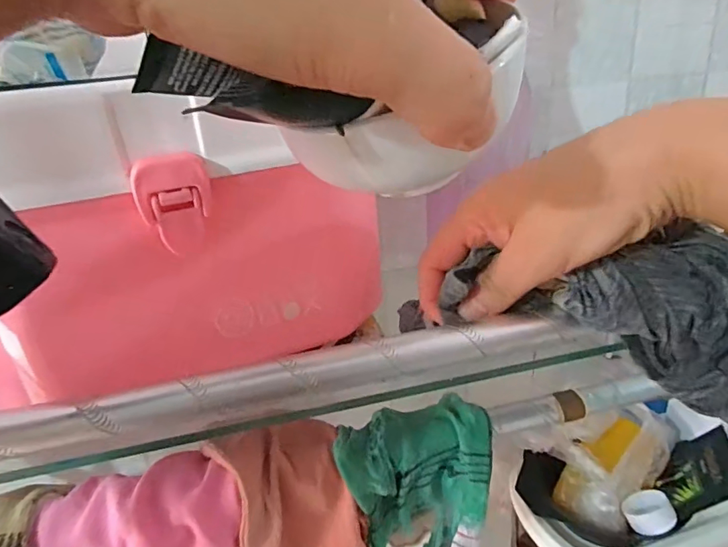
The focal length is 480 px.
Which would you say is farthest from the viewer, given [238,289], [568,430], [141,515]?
[568,430]

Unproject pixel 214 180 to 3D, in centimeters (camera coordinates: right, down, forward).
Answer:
(-6.6, -4.1, 20.9)

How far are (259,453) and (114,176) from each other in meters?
0.176

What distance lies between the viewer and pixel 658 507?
14.56 inches

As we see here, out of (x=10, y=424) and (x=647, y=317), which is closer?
(x=10, y=424)

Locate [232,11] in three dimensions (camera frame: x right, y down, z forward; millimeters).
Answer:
(-25, -51, 92)

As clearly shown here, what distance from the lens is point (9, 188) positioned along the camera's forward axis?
19.0 cm

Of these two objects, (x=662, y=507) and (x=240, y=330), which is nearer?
(x=240, y=330)

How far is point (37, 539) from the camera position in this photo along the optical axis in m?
0.252

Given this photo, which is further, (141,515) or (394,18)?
(141,515)

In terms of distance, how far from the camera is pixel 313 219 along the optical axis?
0.242 m

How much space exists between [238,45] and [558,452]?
1.428 feet

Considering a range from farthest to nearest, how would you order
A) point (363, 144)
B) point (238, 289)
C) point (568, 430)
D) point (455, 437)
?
1. point (568, 430)
2. point (455, 437)
3. point (238, 289)
4. point (363, 144)

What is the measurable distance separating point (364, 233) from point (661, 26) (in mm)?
326

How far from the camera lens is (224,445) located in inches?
11.03

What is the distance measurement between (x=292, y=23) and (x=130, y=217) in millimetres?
138

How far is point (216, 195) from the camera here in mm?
211

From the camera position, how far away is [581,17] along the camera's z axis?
0.374 m

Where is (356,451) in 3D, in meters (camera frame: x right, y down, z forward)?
(-0.005, 0.107, 0.290)

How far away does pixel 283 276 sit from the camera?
9.61 inches

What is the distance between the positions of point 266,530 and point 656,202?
0.850ft

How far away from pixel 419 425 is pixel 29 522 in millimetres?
225

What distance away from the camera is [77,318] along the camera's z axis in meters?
0.206
